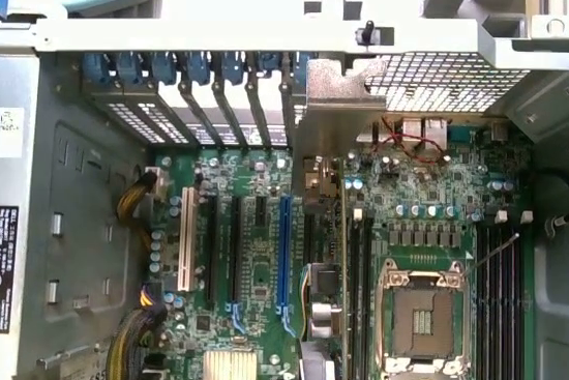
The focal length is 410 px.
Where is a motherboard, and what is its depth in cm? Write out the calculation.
Location: (436, 264)
Edge pixels: (153, 293), (532, 290)
Apparent size = sqrt((532 - 153)^2 + (293 - 290)^2) = 379 px
Physical size: about 31.1 cm
Distance = focal length * physical size / apparent size = 410 * 31.1 / 379 = 33.6 cm
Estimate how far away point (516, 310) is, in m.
0.328
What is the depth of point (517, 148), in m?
0.342
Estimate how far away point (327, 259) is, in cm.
34.3
